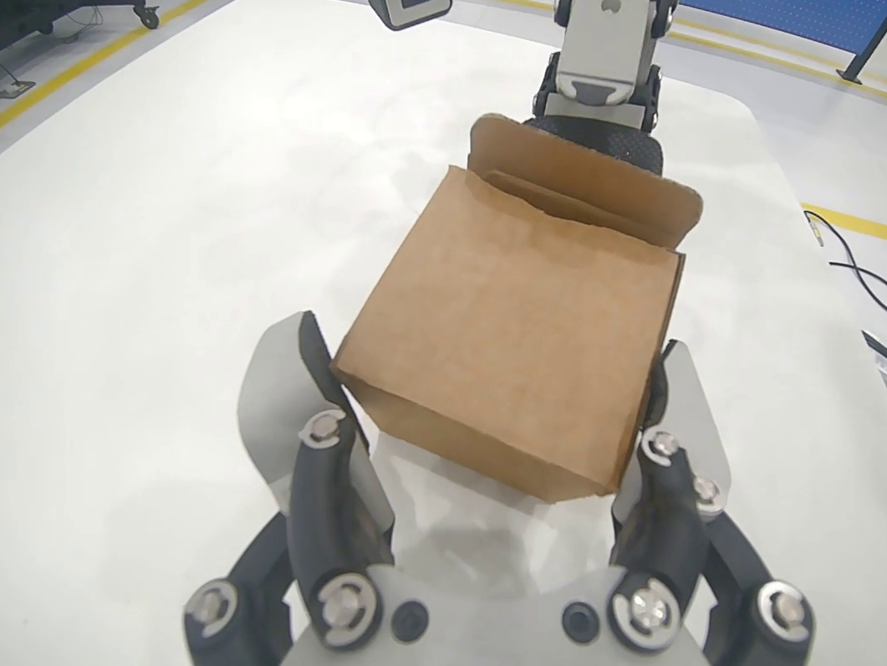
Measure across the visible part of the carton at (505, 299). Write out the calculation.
True size ≈ 8.1 cm
Edge pixels: (395, 256), (655, 359)
Size in the image = √((655 − 395)² + (359 − 256)²) = 280 px
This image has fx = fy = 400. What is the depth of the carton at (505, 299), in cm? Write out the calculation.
Depth = focal length × true size ÷ size in the image = 400 × 8.1 ÷ 280 = 11.6 cm
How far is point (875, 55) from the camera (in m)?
2.363
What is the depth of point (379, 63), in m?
0.364
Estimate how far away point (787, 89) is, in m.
2.137
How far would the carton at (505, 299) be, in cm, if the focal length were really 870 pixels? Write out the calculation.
Depth = focal length × true size ÷ size in the image = 870 × 8.1 ÷ 280 = 25.2 cm
